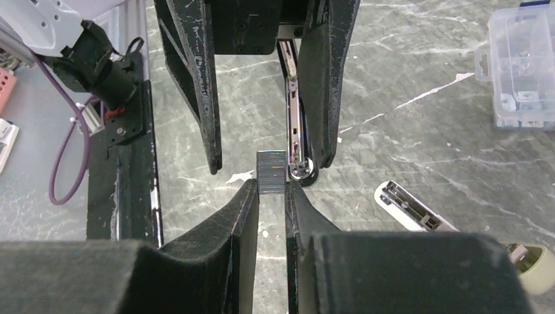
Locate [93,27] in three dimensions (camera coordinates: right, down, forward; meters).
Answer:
(-0.260, -0.184, 0.452)

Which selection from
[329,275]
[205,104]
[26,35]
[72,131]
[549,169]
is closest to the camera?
[329,275]

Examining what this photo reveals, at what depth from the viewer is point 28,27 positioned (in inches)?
15.19

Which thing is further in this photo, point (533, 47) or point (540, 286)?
point (533, 47)

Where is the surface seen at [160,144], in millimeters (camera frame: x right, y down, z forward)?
(-179, -19, 494)

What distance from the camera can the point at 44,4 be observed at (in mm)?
384

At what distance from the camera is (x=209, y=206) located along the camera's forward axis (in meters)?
0.42

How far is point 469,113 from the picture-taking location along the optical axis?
0.35 metres

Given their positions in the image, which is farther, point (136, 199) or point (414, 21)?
point (136, 199)

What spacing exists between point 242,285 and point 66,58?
46.6cm

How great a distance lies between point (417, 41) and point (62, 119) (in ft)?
2.04

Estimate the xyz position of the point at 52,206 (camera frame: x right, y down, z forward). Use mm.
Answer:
(-355, 79, 514)

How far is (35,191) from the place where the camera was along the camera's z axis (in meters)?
0.54

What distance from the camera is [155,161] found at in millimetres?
482

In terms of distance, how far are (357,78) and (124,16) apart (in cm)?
55.0

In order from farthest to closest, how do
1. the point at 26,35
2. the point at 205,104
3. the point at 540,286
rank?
the point at 26,35 → the point at 540,286 → the point at 205,104

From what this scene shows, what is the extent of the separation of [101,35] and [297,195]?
1.561 feet

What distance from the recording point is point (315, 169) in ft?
1.25

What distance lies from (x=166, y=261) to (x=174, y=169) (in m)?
0.44

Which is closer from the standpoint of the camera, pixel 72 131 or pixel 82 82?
pixel 82 82

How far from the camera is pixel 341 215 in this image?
0.35m

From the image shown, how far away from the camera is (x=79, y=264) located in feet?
0.11

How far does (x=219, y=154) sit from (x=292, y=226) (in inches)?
1.97
